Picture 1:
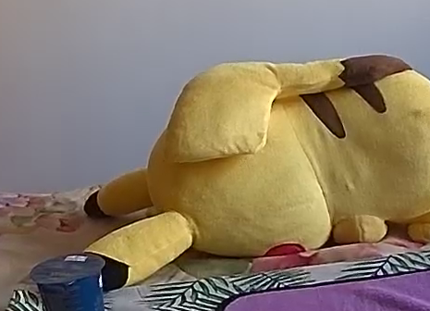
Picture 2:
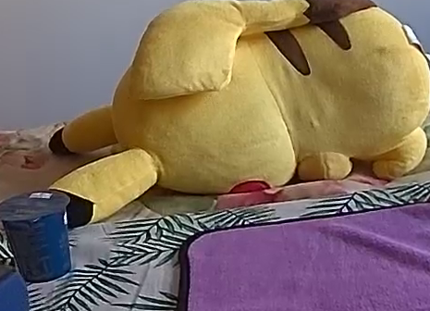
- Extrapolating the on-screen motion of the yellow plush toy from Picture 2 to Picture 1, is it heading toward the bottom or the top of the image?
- the bottom
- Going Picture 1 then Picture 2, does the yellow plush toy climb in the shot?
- yes
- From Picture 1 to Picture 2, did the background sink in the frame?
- no
